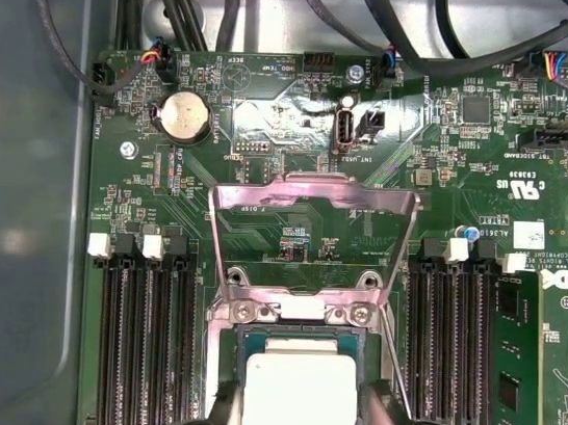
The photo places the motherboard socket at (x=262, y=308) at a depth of 16.4 centimetres.
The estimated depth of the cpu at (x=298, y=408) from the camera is 15.6 centimetres.
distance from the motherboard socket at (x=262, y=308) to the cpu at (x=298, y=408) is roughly 4.1 centimetres
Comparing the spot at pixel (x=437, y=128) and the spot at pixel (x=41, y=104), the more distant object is the spot at pixel (x=437, y=128).
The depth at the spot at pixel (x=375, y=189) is 17.2 centimetres.
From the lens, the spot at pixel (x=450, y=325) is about 16.5 centimetres away.
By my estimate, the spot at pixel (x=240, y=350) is 16.3 centimetres from the camera.
